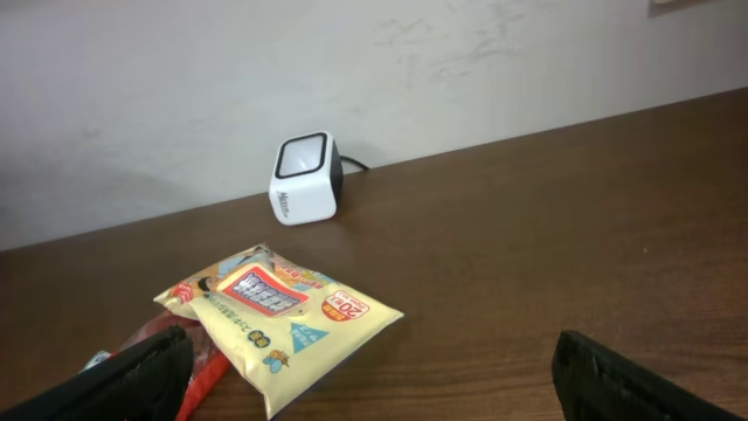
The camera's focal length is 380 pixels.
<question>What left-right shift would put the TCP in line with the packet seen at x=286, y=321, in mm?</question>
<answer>69 mm left</answer>
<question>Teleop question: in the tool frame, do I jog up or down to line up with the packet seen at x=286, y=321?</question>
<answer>Down</answer>
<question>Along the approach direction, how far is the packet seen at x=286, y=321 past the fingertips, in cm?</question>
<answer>About 16.8 cm</answer>
